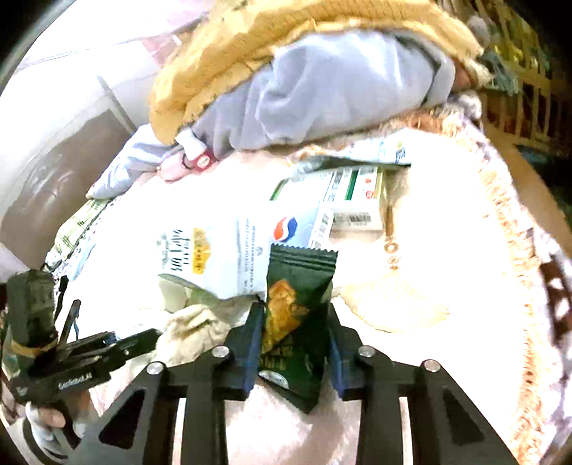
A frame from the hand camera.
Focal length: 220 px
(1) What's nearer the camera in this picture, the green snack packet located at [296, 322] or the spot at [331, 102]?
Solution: the green snack packet located at [296, 322]
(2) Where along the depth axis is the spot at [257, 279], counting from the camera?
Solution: 0.123 m
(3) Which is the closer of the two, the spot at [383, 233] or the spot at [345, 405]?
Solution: the spot at [345, 405]
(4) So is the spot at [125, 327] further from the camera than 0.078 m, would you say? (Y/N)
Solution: Y
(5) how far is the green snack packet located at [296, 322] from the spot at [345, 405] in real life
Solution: 0.056 m
